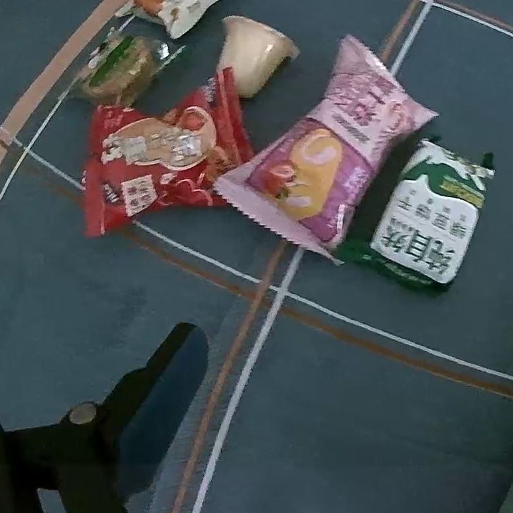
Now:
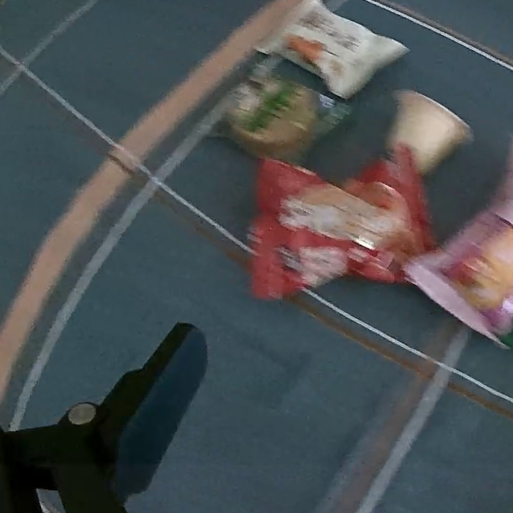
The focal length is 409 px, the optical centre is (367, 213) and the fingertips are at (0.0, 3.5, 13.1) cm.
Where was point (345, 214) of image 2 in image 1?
[153, 140]
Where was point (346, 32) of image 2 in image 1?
out of view
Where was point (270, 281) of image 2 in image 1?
[97, 218]
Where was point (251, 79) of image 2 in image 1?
[103, 42]
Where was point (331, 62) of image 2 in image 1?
[170, 9]
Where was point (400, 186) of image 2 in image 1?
[213, 106]
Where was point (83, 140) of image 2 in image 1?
out of view
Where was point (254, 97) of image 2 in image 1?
[100, 56]
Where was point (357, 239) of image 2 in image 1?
[163, 163]
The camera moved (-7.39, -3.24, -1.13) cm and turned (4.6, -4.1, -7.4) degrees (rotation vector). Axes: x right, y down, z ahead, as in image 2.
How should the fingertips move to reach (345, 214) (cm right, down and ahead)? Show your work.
Match in image 1: (153, 140)
Lens distortion: too large to triangulate
Depth by eye ~ 19.2 cm
Right of the camera = (x - centre x) * depth / focal length = (345 - 367) * 19.2 / 409 = -1.0 cm
Down from the camera = (y - centre y) * depth / focal length = (214 - 213) * 19.2 / 409 = 0.0 cm
From the fingertips = (right, down, depth) - fingertips = (-1.0, 0.0, 19.2) - (0.0, 3.5, 13.1) = (-1.0, -3.5, 6.1) cm
Between the fingers? no
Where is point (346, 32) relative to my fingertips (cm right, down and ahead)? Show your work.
Match in image 1: out of view, so can't triangulate
Depth by eye ~ 26.9 cm
Right of the camera ~ -1.5 cm
Down from the camera ~ -12.8 cm
From the fingertips = (right, down, depth) - fingertips = (-1.5, -12.8, 26.9) - (0.0, 3.5, 13.1) = (-1.5, -16.3, 13.8) cm
Between the fingers? no
